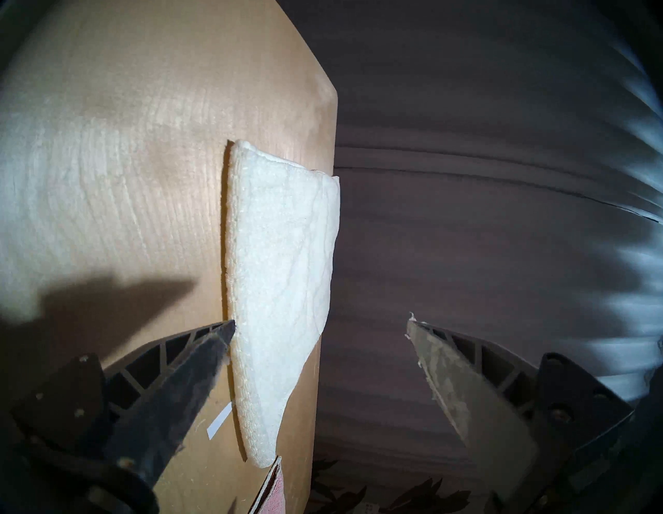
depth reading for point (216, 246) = 17.3 cm
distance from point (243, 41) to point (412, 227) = 90.9 cm
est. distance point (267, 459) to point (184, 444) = 12.9 cm
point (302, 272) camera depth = 32.3 cm
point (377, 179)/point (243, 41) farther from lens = Point (377, 179)
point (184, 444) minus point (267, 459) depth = -9.0 cm
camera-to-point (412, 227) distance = 97.5 cm
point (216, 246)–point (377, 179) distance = 88.4 cm
